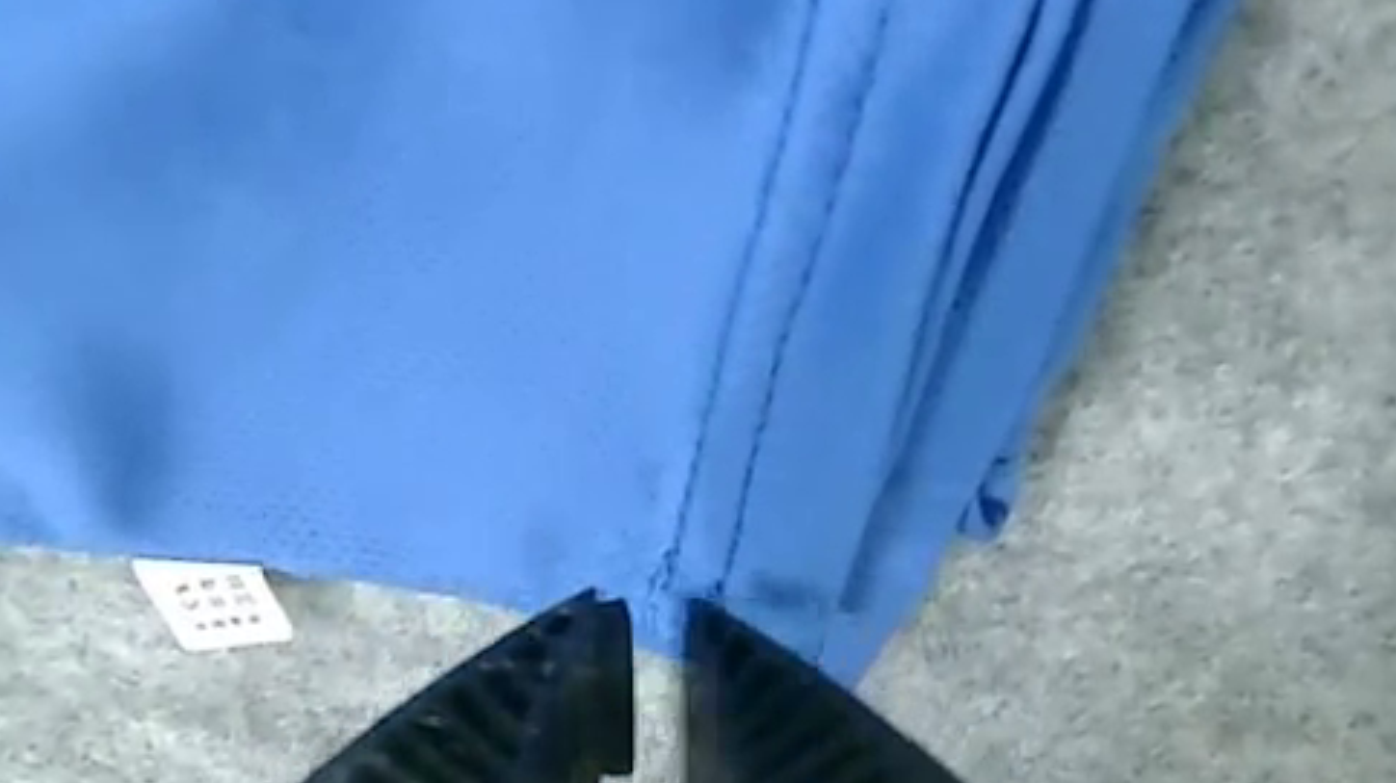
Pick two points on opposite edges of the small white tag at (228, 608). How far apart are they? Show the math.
Physical size ≈ 1.8 cm
Edges: (155, 604), (284, 611)
Size in the image = √((284 − 155)² + (611 − 604)²) = 129 px
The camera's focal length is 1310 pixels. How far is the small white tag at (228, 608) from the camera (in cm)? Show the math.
Distance = focal length × physical size ÷ size in the image = 1310 × 1.8 ÷ 129 = 18.3 cm
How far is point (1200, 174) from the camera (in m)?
0.123
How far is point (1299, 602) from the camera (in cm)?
15.3
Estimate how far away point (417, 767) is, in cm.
10.7
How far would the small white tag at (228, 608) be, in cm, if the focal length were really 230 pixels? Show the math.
Distance = focal length × physical size ÷ size in the image = 230 × 1.8 ÷ 129 = 3.2 cm
